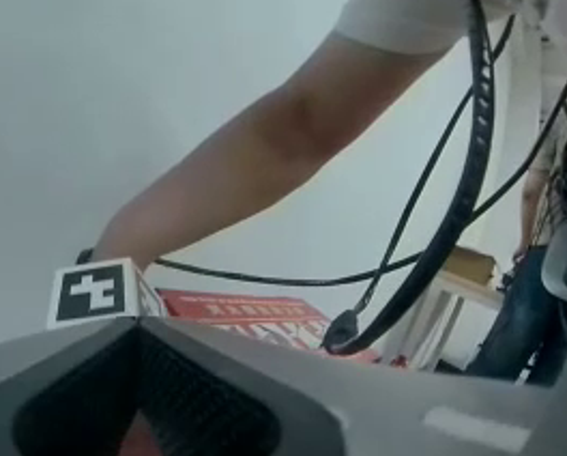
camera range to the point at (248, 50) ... 0.408 m.
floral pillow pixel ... Can't see any floral pillow.
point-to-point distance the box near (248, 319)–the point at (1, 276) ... 0.291 m.
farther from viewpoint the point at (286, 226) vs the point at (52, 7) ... The point at (286, 226).
